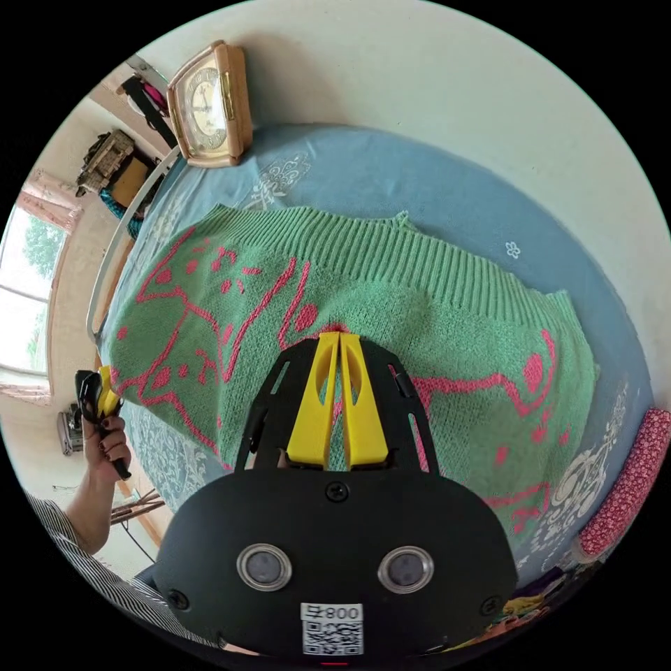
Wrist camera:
camera to the spot at (x=491, y=304) longer than camera to the spot at (x=372, y=399)?
=> Yes.
camera to the spot at (x=374, y=486) longer than camera to the spot at (x=419, y=236)?
=> No.
camera to the spot at (x=189, y=338) longer than camera to the spot at (x=422, y=284)?
=> Yes.
